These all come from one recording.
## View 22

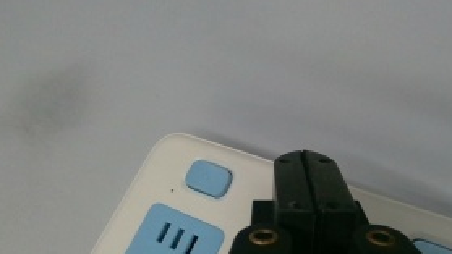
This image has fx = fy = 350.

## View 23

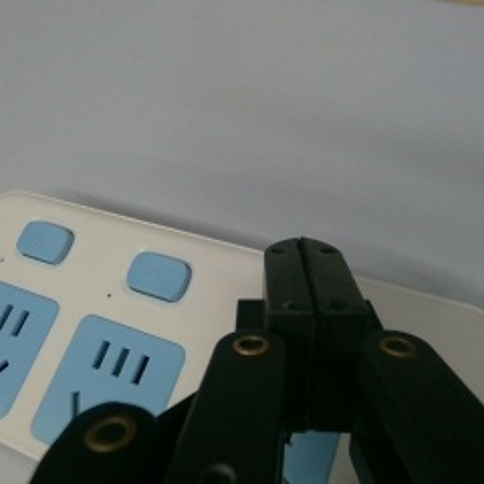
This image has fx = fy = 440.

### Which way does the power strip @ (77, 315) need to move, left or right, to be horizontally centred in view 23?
right

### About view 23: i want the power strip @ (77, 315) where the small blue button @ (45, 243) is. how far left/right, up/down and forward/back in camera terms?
left: 0.6 inches; up: 0.8 inches; forward: 0.5 inches

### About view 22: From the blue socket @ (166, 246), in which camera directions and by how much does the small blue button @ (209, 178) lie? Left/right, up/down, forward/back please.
right: 0.6 inches; up: 1.0 inches; forward: 0.3 inches

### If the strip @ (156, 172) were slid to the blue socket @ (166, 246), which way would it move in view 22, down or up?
down

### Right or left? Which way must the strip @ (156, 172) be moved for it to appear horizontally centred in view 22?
right

